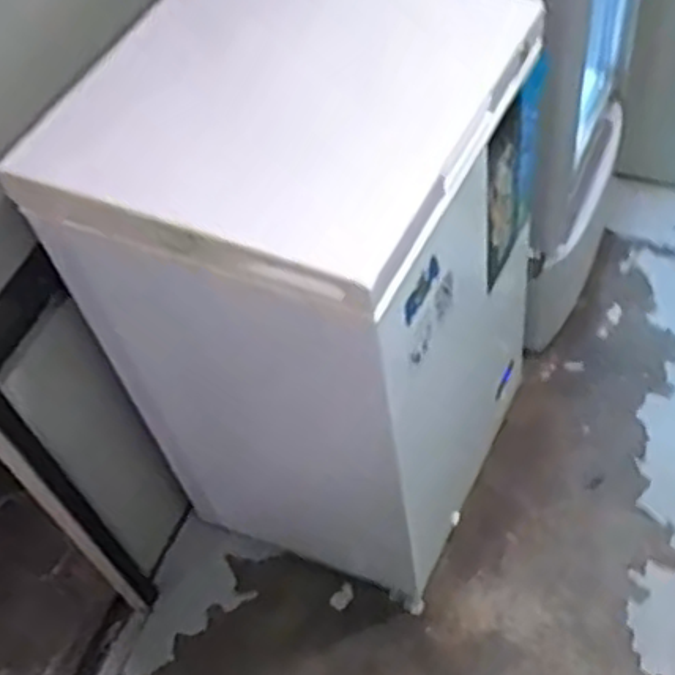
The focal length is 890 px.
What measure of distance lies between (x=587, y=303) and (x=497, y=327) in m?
0.504

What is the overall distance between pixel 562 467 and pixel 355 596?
20.77 inches

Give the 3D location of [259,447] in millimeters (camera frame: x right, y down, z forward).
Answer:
(-139, 208, 1695)

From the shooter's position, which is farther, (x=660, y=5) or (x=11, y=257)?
(x=660, y=5)

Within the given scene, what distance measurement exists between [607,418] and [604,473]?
0.141 m

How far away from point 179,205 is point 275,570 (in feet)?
2.376

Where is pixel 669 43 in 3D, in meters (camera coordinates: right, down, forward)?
(0.740, -0.648, 2.005)

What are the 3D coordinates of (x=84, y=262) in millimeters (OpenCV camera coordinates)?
(-329, -90, 1320)

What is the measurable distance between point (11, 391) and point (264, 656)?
2.151 feet

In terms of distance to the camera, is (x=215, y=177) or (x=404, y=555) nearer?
(x=215, y=177)

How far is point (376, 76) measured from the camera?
1.438 m

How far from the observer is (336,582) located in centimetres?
171.6

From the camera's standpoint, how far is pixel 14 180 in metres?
1.177

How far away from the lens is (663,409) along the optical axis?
6.183 ft

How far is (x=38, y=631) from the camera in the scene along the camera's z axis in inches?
76.05

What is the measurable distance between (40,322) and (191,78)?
1.276ft

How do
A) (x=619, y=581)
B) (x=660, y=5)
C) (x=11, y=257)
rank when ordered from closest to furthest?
(x=11, y=257) → (x=619, y=581) → (x=660, y=5)

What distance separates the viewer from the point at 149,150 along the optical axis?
1332 millimetres

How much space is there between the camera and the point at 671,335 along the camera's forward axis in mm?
2001

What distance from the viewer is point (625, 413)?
1901mm

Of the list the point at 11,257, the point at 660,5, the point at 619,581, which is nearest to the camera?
the point at 11,257

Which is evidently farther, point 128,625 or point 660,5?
point 660,5

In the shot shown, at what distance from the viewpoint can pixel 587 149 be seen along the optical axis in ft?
6.274
